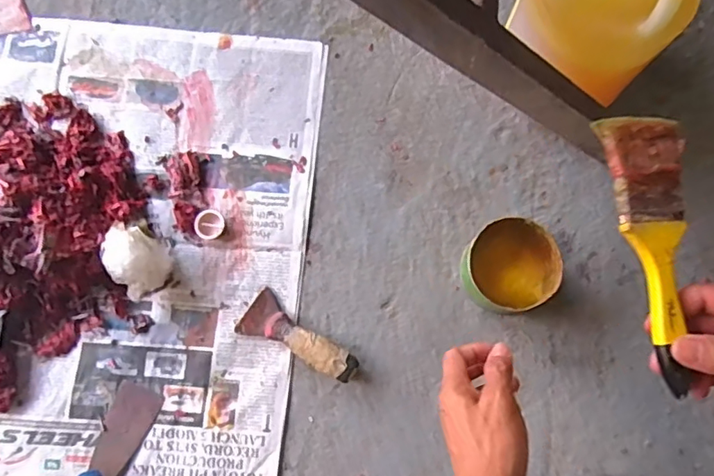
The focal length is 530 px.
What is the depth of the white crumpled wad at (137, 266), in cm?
58.6
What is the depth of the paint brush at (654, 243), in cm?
37.6
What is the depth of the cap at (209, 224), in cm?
62.0
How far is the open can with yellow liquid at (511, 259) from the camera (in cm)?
60.0
